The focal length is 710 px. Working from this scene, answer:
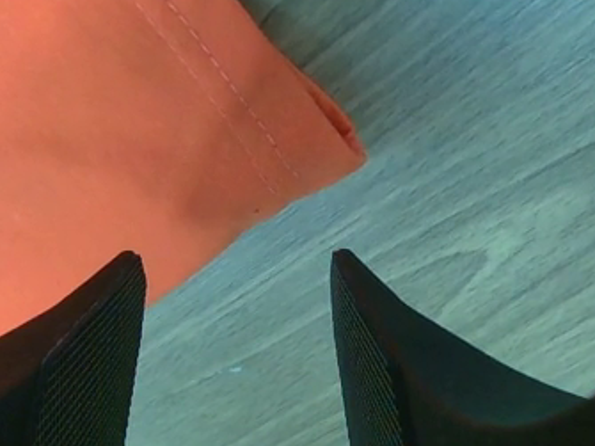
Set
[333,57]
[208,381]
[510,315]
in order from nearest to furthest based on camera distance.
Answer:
[333,57]
[510,315]
[208,381]

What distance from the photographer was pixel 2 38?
15.2 cm

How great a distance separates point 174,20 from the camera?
148 mm

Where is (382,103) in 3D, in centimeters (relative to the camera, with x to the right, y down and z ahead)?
(1.9, -2.7, 16.0)

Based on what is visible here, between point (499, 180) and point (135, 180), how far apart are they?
0.293 ft

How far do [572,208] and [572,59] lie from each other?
0.040 m

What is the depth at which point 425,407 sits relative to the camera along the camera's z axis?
73mm

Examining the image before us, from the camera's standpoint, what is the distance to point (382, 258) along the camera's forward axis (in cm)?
18.8

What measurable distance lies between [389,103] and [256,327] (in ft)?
0.262

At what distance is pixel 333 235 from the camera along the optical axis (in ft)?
0.601

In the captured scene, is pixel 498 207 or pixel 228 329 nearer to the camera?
pixel 498 207

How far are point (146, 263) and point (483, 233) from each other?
0.089m

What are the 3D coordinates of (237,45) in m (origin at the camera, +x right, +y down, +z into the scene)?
(-0.013, -0.038, 0.149)

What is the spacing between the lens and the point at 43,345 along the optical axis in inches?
3.77

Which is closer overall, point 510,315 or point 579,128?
point 579,128

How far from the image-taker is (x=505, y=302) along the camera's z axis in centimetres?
19.5

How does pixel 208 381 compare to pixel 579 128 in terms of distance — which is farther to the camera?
pixel 208 381

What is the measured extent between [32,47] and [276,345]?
0.354 ft

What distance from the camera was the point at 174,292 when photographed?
19.8 centimetres

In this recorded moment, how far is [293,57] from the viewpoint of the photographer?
154 mm

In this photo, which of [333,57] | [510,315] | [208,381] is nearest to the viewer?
[333,57]

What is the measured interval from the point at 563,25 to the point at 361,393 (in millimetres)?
89

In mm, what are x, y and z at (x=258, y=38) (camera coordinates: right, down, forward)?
(-8, -39, 147)
